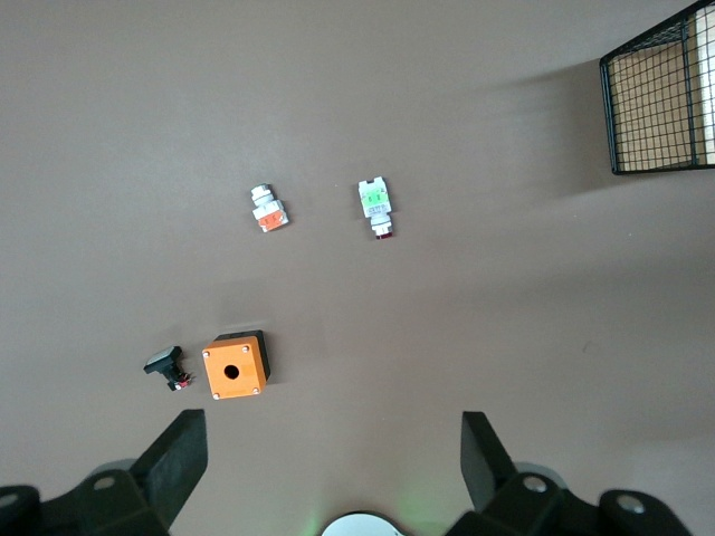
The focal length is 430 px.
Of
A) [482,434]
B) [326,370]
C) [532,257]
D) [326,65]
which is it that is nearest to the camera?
[482,434]

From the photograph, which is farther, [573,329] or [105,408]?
[105,408]

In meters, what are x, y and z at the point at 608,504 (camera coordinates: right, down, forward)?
(0.056, 0.052, 0.096)

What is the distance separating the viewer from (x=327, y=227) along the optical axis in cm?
63.3

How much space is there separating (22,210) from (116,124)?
199mm

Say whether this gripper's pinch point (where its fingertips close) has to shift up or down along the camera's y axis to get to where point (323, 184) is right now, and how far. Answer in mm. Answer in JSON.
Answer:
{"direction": "up", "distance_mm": 188}

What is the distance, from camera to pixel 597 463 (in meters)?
0.692

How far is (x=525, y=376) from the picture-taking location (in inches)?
26.26

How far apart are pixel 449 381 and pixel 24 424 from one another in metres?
0.703

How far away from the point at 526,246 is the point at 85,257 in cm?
66.1

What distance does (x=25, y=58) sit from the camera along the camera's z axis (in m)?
0.601

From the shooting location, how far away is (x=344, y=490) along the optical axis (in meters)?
0.718

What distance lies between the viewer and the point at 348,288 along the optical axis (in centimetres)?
65.0

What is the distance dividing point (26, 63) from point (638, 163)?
0.852m

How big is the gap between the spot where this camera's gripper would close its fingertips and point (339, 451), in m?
0.587

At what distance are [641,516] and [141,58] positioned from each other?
28.10 inches

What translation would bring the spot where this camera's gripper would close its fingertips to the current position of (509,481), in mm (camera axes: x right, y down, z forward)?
(48, -9, -55)

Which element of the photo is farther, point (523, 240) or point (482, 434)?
point (523, 240)

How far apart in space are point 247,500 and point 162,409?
212 mm

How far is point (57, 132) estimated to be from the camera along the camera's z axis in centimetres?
61.8

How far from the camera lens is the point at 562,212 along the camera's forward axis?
617 mm

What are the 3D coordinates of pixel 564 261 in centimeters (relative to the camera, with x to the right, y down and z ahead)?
(29.8, -1.6, 63.0)

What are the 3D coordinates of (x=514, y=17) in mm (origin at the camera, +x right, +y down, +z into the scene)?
(204, -340, 570)

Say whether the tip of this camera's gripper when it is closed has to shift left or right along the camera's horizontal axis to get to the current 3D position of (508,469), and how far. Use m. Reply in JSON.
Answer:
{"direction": "right", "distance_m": 0.050}

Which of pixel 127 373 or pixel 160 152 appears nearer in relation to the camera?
pixel 160 152

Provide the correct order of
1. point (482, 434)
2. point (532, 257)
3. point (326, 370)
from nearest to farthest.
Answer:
point (482, 434) < point (532, 257) < point (326, 370)

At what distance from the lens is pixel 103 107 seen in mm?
610
